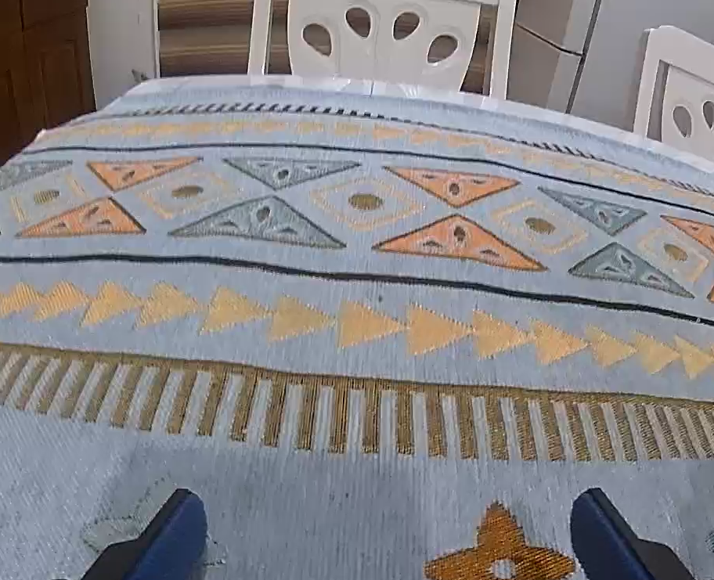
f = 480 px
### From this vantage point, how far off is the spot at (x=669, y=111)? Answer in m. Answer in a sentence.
I'd estimate 0.600 m.

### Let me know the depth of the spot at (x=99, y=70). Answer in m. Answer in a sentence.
The camera is 1.589 m from the spot at (x=99, y=70).

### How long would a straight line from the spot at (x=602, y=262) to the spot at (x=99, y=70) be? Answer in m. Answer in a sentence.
I'd say 1.984 m.

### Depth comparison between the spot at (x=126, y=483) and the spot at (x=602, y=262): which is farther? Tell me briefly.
Looks like the spot at (x=602, y=262).

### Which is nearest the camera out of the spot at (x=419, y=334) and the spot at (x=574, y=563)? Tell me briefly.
Closer: the spot at (x=574, y=563)

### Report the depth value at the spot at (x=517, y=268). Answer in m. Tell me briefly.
Roughly 0.232 m from the viewpoint.

